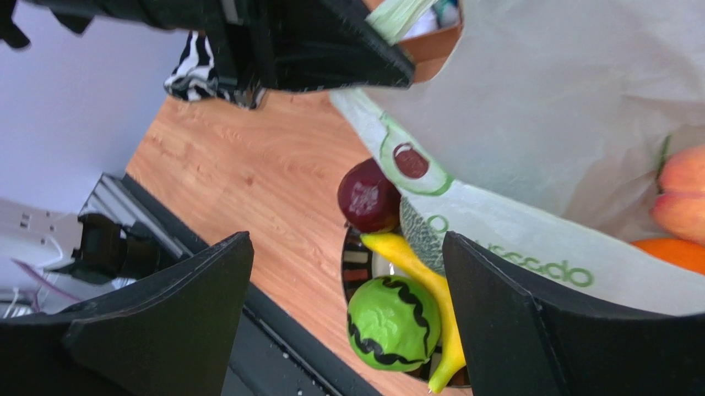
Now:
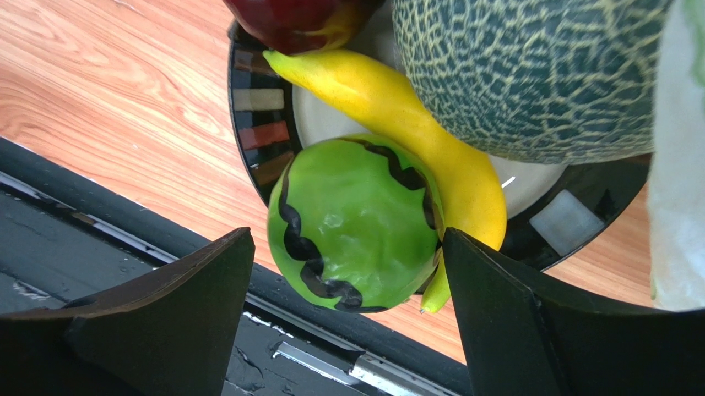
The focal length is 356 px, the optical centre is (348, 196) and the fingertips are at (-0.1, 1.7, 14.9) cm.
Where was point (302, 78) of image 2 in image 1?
[375, 246]
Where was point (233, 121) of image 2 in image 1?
[341, 267]
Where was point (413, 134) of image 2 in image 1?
[424, 276]
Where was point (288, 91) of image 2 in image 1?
[370, 254]
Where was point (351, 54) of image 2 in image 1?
[394, 235]
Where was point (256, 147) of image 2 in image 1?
[350, 280]
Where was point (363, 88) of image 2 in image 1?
[398, 250]
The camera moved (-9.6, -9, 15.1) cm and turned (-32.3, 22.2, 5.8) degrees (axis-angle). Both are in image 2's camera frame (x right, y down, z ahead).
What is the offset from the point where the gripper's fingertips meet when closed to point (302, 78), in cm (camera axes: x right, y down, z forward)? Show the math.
Same point in image 1: (375, 246)
Lens distortion: small
With the camera's turn undone = (375, 246) rotated by (32.3, -22.2, -5.8) degrees = (219, 34)
Parallax in x = 219 - 302 = -83 px
Pixels from centre = 219 - 348 = -129 px
Depth = (focal length * move right - pixels from centre * move ahead) / parallax = (356 * (-9.6) - (-129) * 15.1) / (-83) = (-3417.6 - (-1947.9)) / (-83) = -1469.7 / (-83) = 17.7 cm
Right of the camera = (x - centre x) * depth / focal length = (302 - 348) * 17.7 / 356 = -2.3 cm
Down from the camera = (y - centre y) * depth / focal length = (78 - 196) * 17.7 / 356 = -5.9 cm
From the fingertips = (right, down, depth) - fingertips = (-2.3, -5.9, 17.7) - (-0.1, 1.7, 14.9) = (-2.2, -7.6, 2.8) cm
Between the fingers? no
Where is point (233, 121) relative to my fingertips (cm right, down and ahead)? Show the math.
Same point in image 1: (341, 267)
Lens distortion: small
With the camera's turn undone = (341, 267) rotated by (32.3, -22.2, -5.8) degrees = (183, 62)
Parallax in y = 62 - 121 = -59 px
Pixels from centre = 62 - 196 = -134 px
Depth = (focal length * move down - pixels from centre * move ahead) / parallax = (356 * (-9) - (-134) * 15.1) / (-59) = (-3204 - (-2023.4)) / (-59) = -1180.6 / (-59) = 20.0 cm
Right of the camera = (x - centre x) * depth / focal length = (233 - 348) * 20.0 / 356 = -6.5 cm
Down from the camera = (y - centre y) * depth / focal length = (121 - 196) * 20.0 / 356 = -4.2 cm
From the fingertips = (right, down, depth) - fingertips = (-6.5, -4.2, 20.0) - (-0.1, 1.7, 14.9) = (-6.4, -5.9, 5.1) cm
Between the fingers? no
